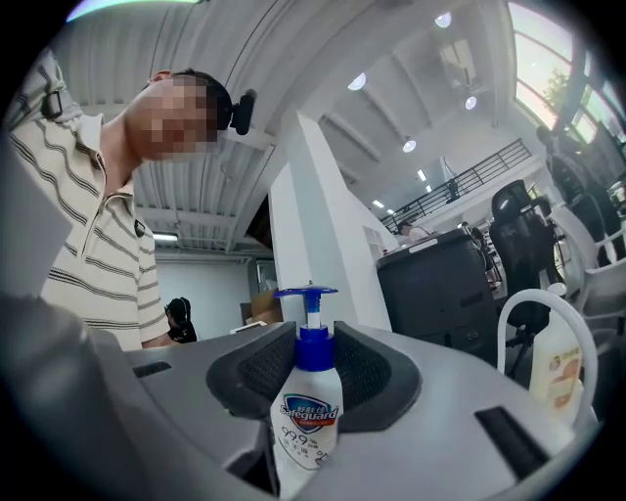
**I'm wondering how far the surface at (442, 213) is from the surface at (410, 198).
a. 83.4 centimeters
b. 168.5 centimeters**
b.

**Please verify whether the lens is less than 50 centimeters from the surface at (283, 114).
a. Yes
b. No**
b.

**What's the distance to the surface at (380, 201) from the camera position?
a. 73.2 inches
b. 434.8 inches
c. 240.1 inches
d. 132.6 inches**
c.

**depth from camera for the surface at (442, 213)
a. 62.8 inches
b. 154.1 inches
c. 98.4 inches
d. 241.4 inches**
b.

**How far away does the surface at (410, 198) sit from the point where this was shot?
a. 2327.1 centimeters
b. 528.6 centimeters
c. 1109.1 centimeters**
b.

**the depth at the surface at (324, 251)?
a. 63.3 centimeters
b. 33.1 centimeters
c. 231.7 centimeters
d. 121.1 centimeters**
a.

